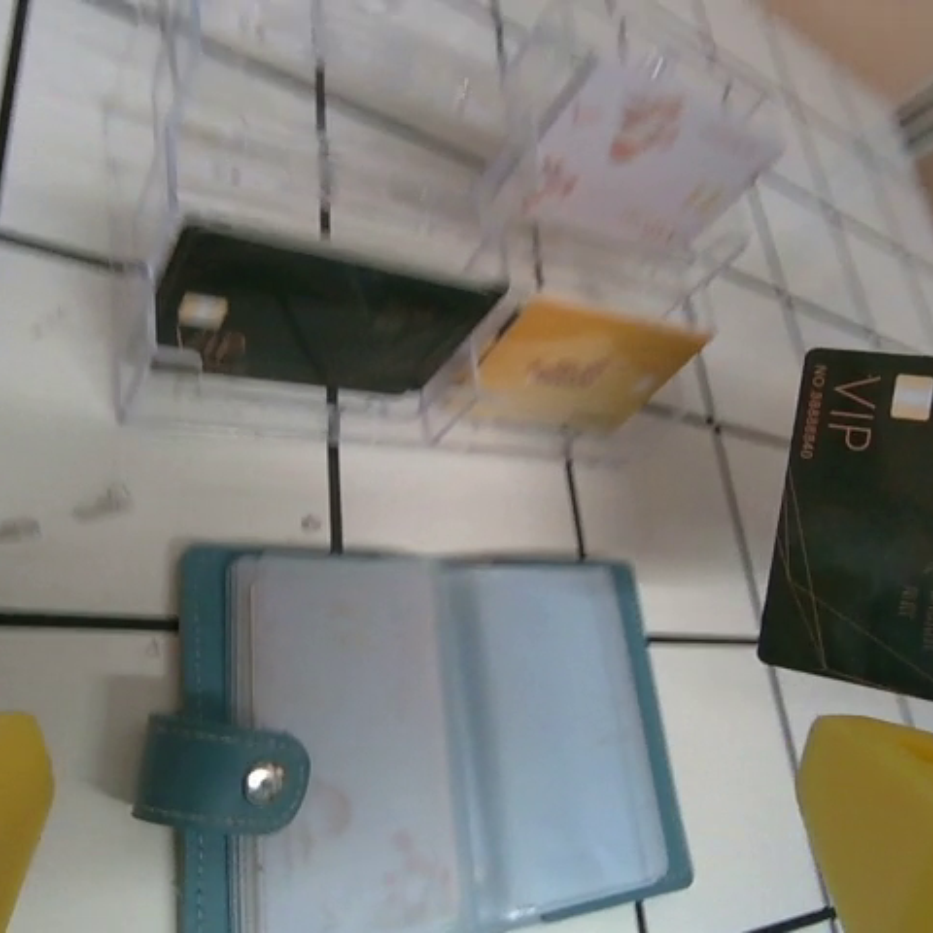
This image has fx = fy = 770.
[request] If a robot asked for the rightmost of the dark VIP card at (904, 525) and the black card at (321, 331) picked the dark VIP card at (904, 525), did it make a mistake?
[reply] No
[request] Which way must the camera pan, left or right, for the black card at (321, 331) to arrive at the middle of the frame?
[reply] Left
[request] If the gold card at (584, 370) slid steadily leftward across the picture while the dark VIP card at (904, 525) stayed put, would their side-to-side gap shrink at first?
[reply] No
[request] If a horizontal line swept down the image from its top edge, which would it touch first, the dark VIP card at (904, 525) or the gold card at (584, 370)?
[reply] The gold card
